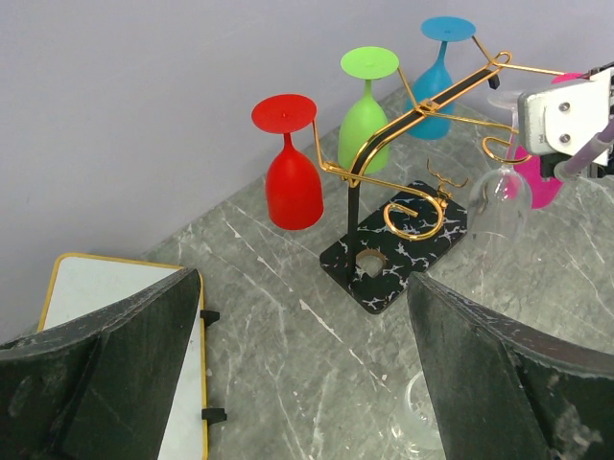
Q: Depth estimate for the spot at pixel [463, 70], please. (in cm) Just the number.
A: 87.2
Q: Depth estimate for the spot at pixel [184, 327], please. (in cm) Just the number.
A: 13.2
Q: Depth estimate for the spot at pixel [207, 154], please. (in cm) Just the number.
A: 66.6
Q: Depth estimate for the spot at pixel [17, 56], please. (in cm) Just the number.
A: 41.1
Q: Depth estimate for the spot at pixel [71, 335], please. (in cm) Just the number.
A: 8.1
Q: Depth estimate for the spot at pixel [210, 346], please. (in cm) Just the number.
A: 58.3
